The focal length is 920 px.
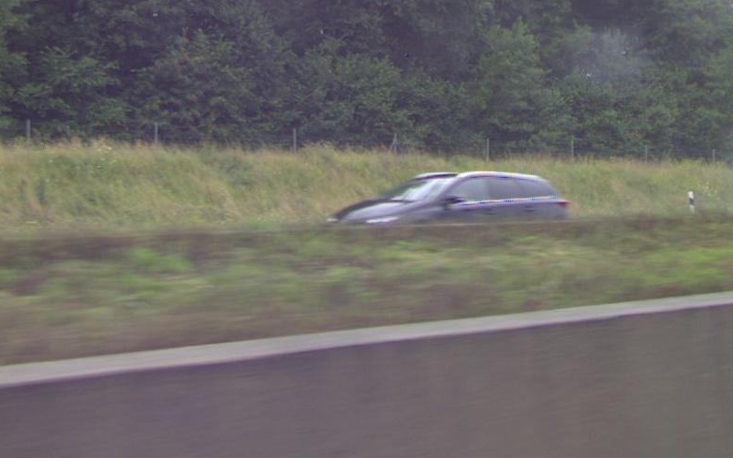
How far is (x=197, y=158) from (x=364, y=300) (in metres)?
27.3

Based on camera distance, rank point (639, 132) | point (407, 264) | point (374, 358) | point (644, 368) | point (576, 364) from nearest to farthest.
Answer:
1. point (374, 358)
2. point (576, 364)
3. point (644, 368)
4. point (407, 264)
5. point (639, 132)

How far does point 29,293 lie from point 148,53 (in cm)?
4507

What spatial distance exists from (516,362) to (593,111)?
54.3 m

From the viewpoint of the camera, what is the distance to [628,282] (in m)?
4.25

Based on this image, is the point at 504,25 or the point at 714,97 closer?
the point at 504,25

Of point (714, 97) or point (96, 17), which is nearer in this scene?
point (96, 17)

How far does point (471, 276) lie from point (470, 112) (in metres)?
50.6

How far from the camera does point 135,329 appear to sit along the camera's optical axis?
2853mm

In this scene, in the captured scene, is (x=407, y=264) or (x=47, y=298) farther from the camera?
(x=407, y=264)

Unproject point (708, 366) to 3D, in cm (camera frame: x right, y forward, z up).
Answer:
(135, 399, -52)

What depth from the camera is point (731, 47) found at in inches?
2481

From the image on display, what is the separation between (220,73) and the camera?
43504 mm

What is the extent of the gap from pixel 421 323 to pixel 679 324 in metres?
1.26

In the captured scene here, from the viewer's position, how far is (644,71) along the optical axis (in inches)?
2508

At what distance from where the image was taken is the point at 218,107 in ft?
142

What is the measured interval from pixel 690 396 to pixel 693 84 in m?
63.2

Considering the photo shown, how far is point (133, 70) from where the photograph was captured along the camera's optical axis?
44048 millimetres

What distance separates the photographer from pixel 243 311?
327cm

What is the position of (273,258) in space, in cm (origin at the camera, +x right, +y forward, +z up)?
(-48, 468, -15)

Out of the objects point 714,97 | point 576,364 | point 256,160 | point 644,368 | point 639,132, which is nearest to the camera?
point 576,364

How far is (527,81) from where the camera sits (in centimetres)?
5337

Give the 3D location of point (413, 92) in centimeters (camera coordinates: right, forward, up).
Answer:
(241, 4986, 707)
